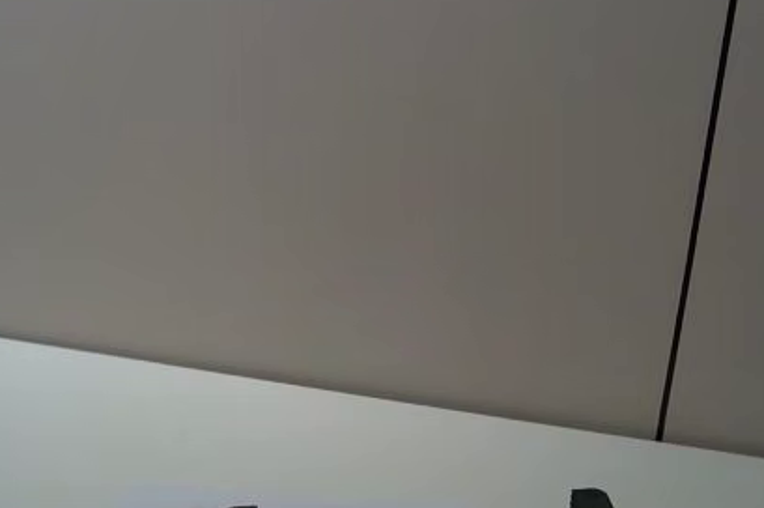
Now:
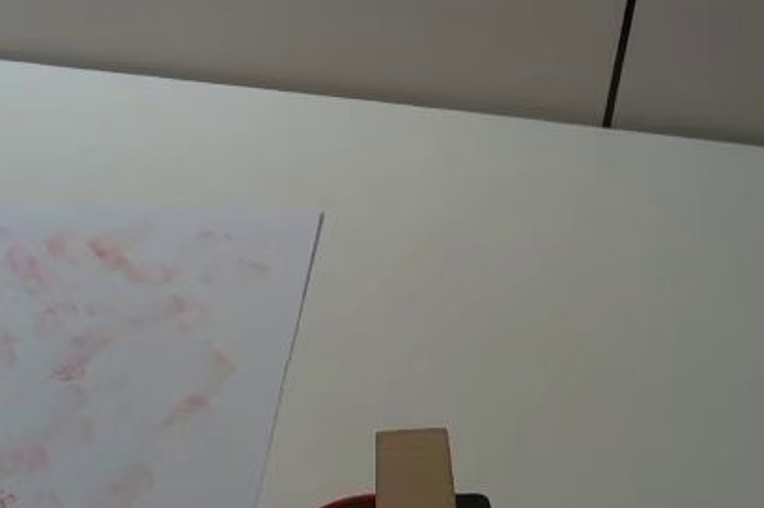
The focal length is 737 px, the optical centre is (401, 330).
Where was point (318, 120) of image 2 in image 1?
[439, 430]
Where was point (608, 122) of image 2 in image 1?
[660, 435]
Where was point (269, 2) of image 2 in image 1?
[402, 340]
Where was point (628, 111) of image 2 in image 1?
[675, 424]
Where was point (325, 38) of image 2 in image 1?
[441, 365]
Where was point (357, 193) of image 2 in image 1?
[479, 493]
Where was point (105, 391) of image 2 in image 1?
out of view
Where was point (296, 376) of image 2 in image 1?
out of view
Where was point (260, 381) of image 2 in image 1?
out of view
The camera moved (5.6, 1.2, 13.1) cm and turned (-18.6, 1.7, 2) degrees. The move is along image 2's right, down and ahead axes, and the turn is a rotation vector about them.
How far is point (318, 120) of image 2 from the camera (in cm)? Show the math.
Match in image 1: (439, 430)
Lens distortion: small
With the camera's turn undone = (439, 430) rotated by (18.6, -1.7, -2) degrees = (416, 187)
Parallax in x = 416 - 318 = 98 px
Pixels from centre = 416 - 401 = 15 px
Depth = (focal length × move right - pixels from centre × move ahead) / parallax = (737 × 5.6 - 15 × 13.1) / 98 = (4127.2 - 196.5) / 98 = 3930.7 / 98 = 40.1 cm
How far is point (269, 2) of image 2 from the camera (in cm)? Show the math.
Match in image 1: (402, 340)
Lens distortion: small
With the camera's turn undone = (402, 340) rotated by (18.6, -1.7, -2) degrees = (375, 93)
Parallax in x = 375 - 269 = 106 px
Pixels from centre = 375 - 401 = -26 px
Depth = (focal length × move right - pixels from centre × move ahead) / parallax = (737 × 5.6 - (-26) × 13.1) / 106 = (4127.2 - (-340.6)) / 106 = 4467.8 / 106 = 42.1 cm
